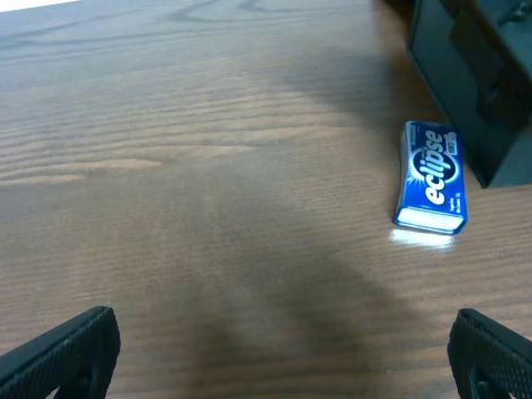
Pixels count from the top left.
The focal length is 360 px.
If the photo were rotated a quarter turn counterclockwise, would the bright glare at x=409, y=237 end up nearer the bottom or top?
=> top
If you push the bright glare toward the centre of the photo, on which side of it are you, right or left?
=> right
From which side should air be blown at the blue snack bar to move it toward the photo's middle, right or left?
=> right
A person stands in front of the camera, facing it. Which of their hands, left or right, is nearer to the blue snack bar?
=> left
